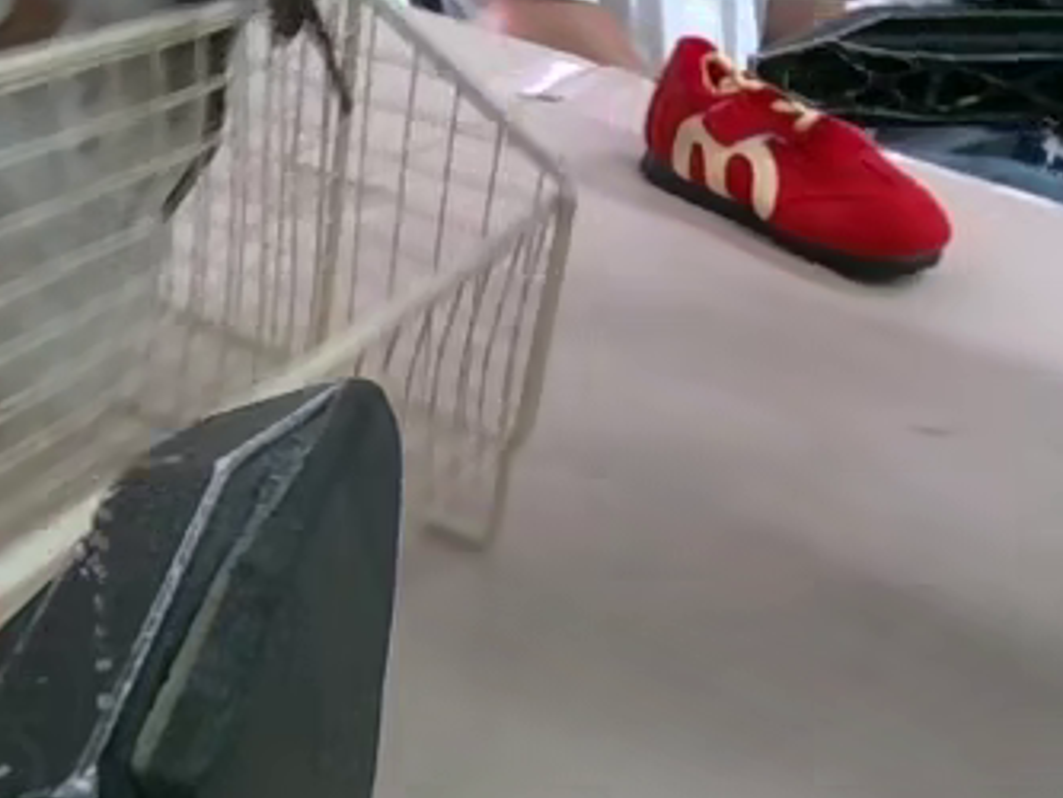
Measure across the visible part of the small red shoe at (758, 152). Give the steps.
Actual span ≈ 15.6 cm
Opposite edges: (651, 99), (945, 246)
Span in the image = √((945 − 651)² + (246 − 99)²) = 329 px
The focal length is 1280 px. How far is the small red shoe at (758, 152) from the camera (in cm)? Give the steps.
Distance from the camera = focal length × actual span / span in the image = 1280 × 15.6 / 329 = 60.7 cm
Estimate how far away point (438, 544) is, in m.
0.35
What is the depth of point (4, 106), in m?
0.23
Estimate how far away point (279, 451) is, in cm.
7.9
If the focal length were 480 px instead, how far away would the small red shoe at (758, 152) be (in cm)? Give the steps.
Distance from the camera = focal length × actual span / span in the image = 480 × 15.6 / 329 = 22.8 cm
